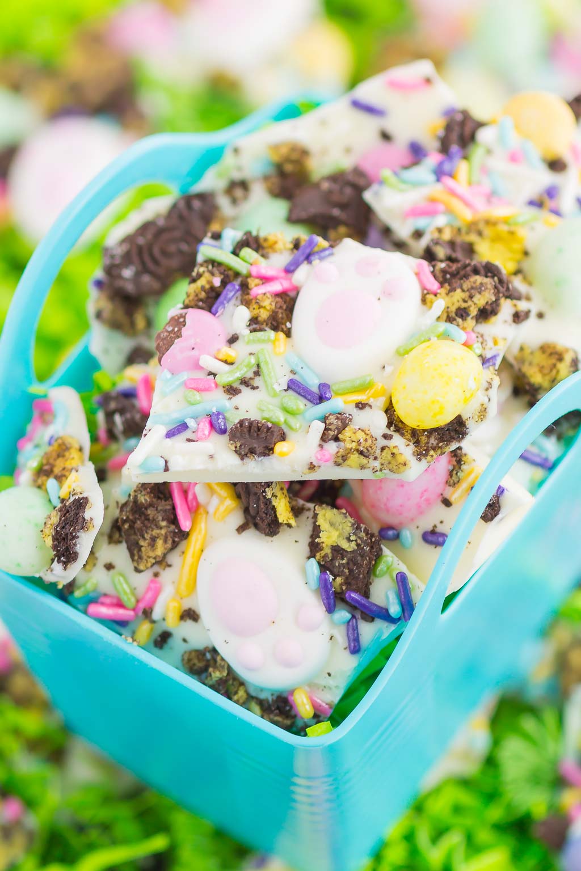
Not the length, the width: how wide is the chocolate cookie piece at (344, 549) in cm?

1.2 cm

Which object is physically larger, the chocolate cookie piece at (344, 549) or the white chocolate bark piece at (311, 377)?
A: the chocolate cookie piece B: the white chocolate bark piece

B: the white chocolate bark piece

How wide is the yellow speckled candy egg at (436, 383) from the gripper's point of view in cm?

1.8 cm

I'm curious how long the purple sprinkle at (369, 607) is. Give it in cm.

1.2 cm

